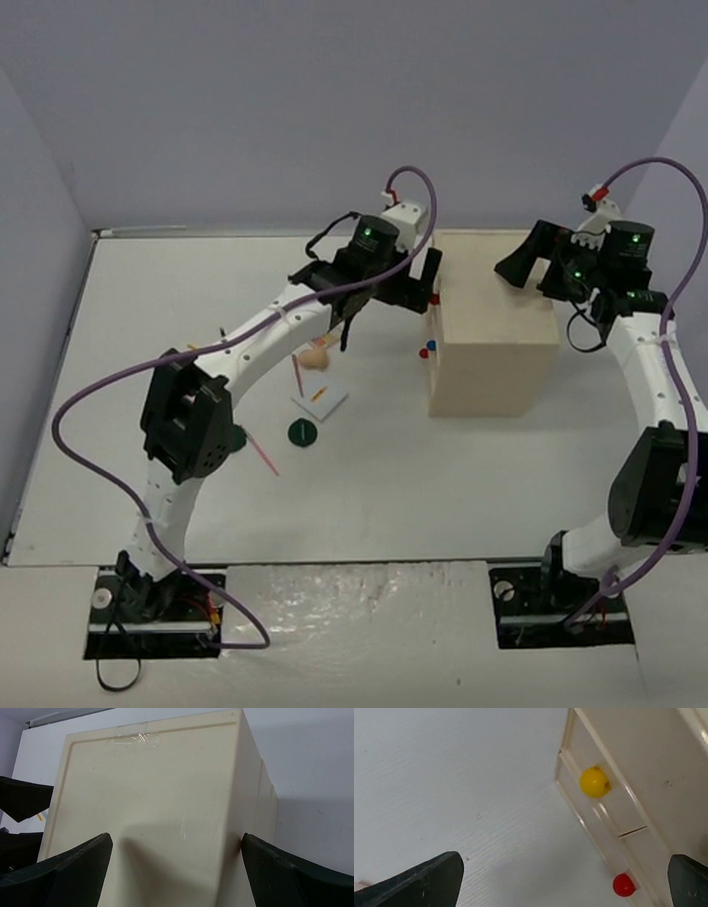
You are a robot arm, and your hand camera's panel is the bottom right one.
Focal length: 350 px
In this wrist-cam shot, is the knobs near 594,782 on the left or the right side of the fingers?
Answer: Pretty sure it's right.
How deep is the knobs near 594,782 relative to the fingertips, in the gripper's pointing direction? A rough figure will do.
Answer: About 6 centimeters, forward only.
